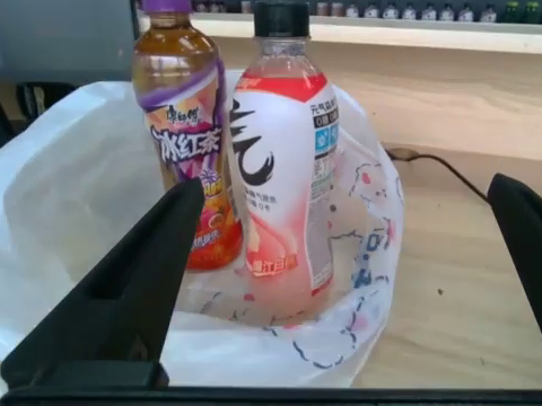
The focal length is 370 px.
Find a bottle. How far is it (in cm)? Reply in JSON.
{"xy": [283, 114], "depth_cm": 21.0}
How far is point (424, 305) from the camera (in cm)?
31.3
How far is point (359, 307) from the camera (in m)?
0.26
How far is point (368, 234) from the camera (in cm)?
33.8
